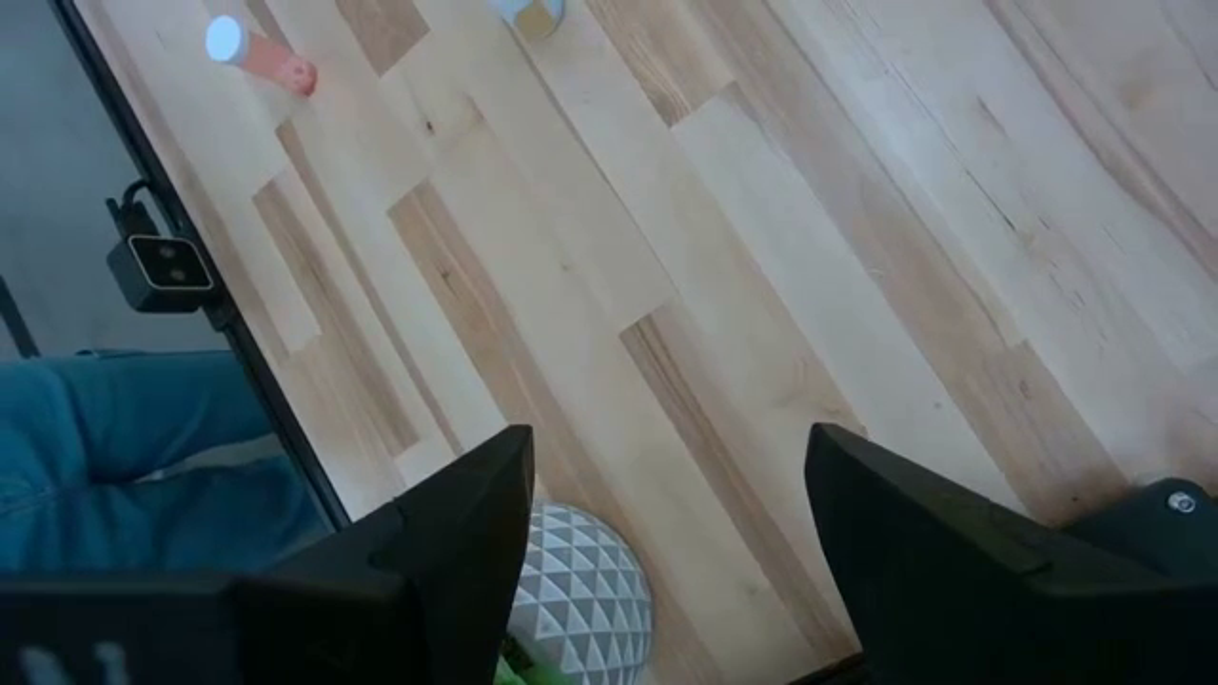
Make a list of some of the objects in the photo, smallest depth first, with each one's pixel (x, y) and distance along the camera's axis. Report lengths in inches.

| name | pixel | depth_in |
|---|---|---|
| white textured bowl | [583, 602] | 11.2 |
| pink bottle with white cap | [227, 40] | 14.0 |
| small black camera | [153, 273] | 15.7 |

